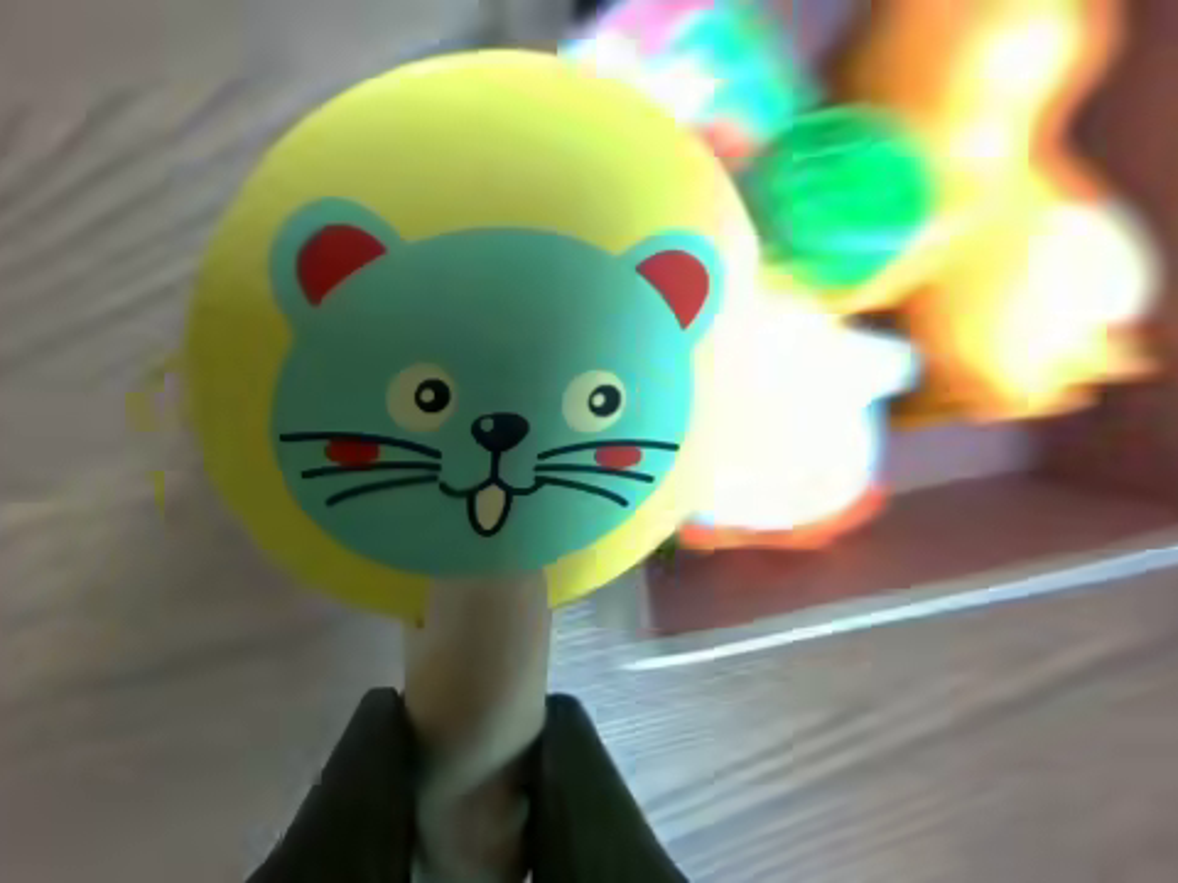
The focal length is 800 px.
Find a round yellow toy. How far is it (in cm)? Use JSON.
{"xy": [482, 258], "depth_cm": 7.2}
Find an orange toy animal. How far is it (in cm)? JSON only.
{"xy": [1031, 290], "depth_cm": 22.7}
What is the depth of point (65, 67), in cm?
26.0
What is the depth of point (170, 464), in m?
0.28
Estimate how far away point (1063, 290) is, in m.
0.23
